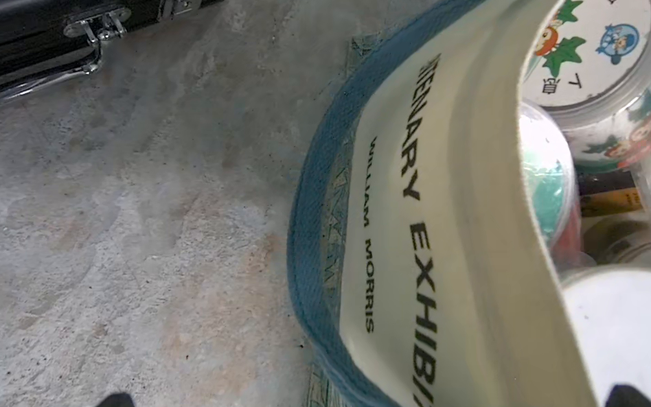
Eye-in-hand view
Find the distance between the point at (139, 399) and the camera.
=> about 0.278 metres
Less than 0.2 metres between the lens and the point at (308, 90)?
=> no
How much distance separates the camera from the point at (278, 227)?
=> about 0.323 metres
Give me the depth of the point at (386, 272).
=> about 0.160 metres
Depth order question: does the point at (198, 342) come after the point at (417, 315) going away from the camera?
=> yes
